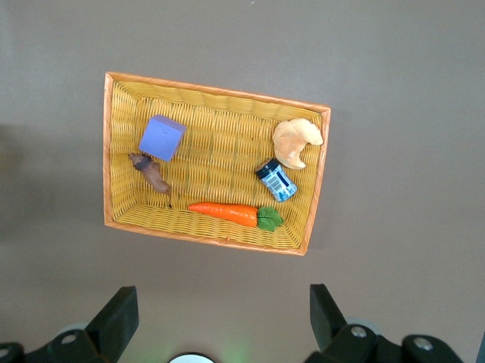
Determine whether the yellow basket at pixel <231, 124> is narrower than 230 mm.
no

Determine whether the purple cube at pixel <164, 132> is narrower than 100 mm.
yes

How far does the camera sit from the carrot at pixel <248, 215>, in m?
approximately 0.578 m

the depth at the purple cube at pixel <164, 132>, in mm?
approximately 514 mm

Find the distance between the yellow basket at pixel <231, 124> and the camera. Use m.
approximately 0.569 m

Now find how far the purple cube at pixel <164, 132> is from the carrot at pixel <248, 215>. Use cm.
approximately 22.3 cm

